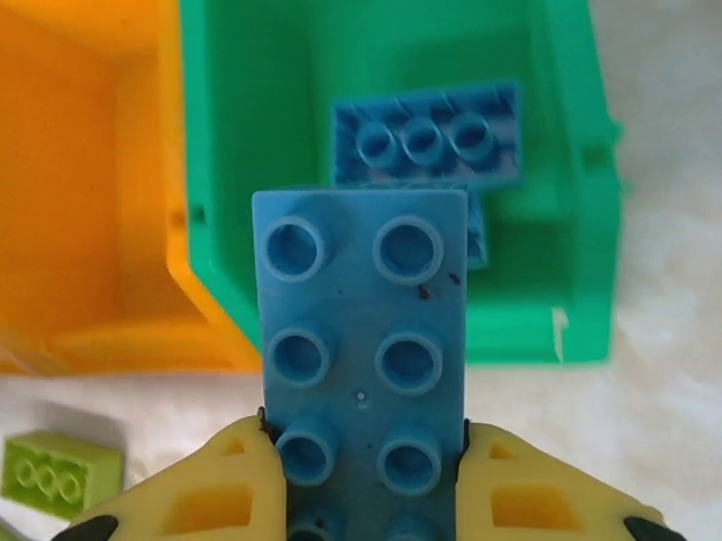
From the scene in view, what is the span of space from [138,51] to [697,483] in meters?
0.319

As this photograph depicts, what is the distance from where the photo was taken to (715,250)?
0.590ft

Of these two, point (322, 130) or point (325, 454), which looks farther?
point (322, 130)

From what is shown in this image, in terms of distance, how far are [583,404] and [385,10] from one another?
7.15 inches

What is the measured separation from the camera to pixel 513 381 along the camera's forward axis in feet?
0.672

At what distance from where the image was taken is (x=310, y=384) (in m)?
0.078

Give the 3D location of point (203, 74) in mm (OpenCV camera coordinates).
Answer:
(-50, -62, 167)

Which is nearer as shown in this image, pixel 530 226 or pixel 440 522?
pixel 440 522

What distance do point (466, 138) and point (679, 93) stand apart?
86 mm

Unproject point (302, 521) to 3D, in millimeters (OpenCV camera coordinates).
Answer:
(-8, 35, 73)

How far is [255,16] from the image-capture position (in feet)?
0.650

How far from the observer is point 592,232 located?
0.418 feet

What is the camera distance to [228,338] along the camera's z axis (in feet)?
0.652

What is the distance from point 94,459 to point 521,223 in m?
0.234

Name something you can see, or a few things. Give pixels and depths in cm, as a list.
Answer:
- blue lego (363, 334): 7.8 cm
- green container (572, 200): 13.8 cm

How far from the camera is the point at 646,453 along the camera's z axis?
18.6 centimetres

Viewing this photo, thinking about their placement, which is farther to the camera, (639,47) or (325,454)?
(639,47)

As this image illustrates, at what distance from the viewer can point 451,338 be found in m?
0.076
